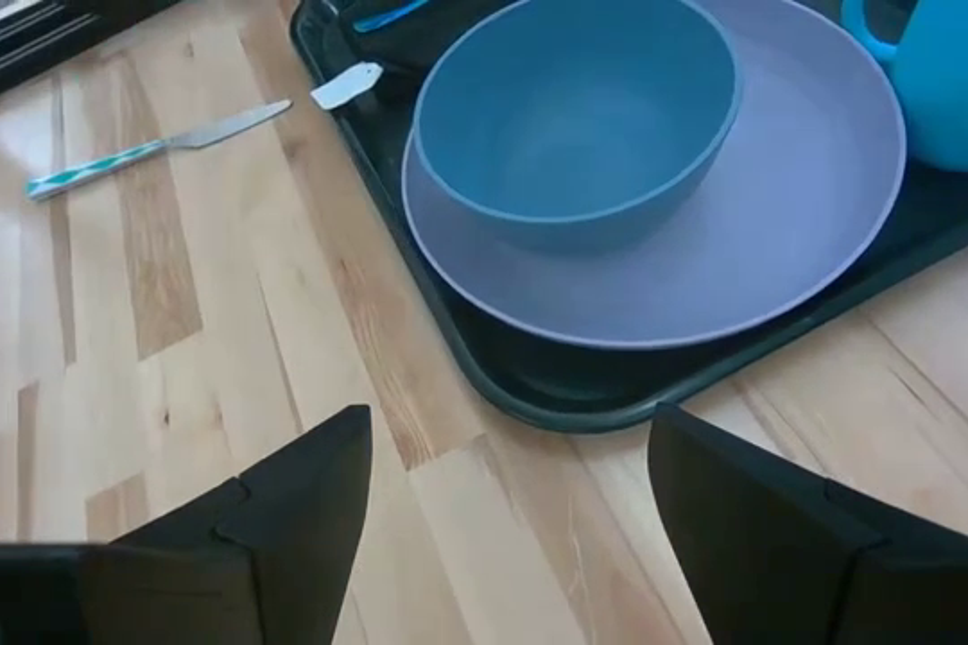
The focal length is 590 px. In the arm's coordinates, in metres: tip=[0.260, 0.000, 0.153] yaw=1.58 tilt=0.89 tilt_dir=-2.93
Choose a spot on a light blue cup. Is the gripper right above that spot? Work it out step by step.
Light blue cup: at (956, 63)
Spot straight below the gripper: (568, 554)
Offset right in the picture ≈ 0.185 m
Offset up in the picture ≈ 0.184 m
Picture right, in the arm's axes = (cos(yaw), sin(yaw)) = (cos(1.58), sin(1.58)) = (-0.009, 1.000)
Picture up, in the arm's axes = (-sin(yaw), cos(yaw)) = (-1.000, -0.009)
Move = offset right * picture right + offset up * picture up = 0.185 * (-0.009, 1.000) + 0.184 * (-1.000, -0.009) = (-0.186, 0.183) m
Target = tip + move = (0.260, 0.000) + (-0.186, 0.183) = (0.074, 0.183) m
Distance to move = sqrt((-0.186)^2 + 0.183^2) = 0.261 m
Lined up (within 0.02 m)? 0.261 >= 0.02, so no
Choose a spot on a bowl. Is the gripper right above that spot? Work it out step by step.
Bowl: at (578, 106)
Spot straight below the gripper: (568, 554)
Offset right in the picture ≈ 0.028 m
Offset up in the picture ≈ 0.236 m
Picture right, in the arm's axes = (cos(yaw), sin(yaw)) = (cos(1.58), sin(1.58)) = (-0.009, 1.000)
Picture up, in the arm's axes = (-sin(yaw), cos(yaw)) = (-1.000, -0.009)
Move = offset right * picture right + offset up * picture up = 0.028 * (-0.009, 1.000) + 0.236 * (-1.000, -0.009) = (-0.236, 0.026) m
Target = tip + move = (0.260, 0.000) + (-0.236, 0.026) = (0.024, 0.026) m
Distance to move = sqrt((-0.236)^2 + 0.026^2) = 0.237 m
Lined up (within 0.02 m)? 0.237 >= 0.02, so no
